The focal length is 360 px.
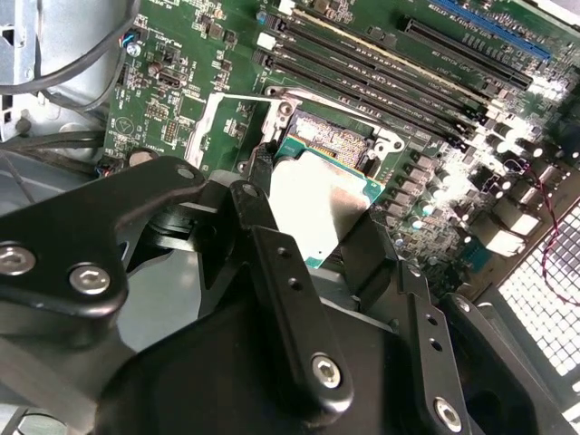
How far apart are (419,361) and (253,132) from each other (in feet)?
0.646

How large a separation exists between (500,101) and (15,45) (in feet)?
0.868

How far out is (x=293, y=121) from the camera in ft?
0.783

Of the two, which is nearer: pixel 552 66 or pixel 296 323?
pixel 296 323

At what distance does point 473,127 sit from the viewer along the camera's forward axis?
0.786 ft

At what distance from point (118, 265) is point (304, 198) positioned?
0.090 m

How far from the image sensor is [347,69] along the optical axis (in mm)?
222

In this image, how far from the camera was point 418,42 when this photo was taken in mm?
215

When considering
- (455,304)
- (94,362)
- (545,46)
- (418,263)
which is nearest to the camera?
(94,362)

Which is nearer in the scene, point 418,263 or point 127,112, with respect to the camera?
point 127,112

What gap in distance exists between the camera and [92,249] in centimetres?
6.9

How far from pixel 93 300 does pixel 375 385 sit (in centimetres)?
5.8

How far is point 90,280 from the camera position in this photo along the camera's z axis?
6.3cm

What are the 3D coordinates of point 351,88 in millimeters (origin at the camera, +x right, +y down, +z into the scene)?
(40, -81, 229)

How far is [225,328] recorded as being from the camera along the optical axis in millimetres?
73

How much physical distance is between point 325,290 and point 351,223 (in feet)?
0.509

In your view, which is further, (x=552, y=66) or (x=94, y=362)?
(x=552, y=66)

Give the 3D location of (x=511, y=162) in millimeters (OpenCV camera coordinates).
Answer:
(158, -38, 252)

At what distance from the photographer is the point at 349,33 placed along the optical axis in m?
0.213

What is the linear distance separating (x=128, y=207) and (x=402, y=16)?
7.88 inches

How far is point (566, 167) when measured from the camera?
0.809 feet

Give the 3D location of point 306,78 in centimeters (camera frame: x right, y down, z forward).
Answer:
(1.1, -8.6, 22.5)

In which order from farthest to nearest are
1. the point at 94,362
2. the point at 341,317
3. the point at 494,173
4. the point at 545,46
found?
1. the point at 494,173
2. the point at 545,46
3. the point at 341,317
4. the point at 94,362
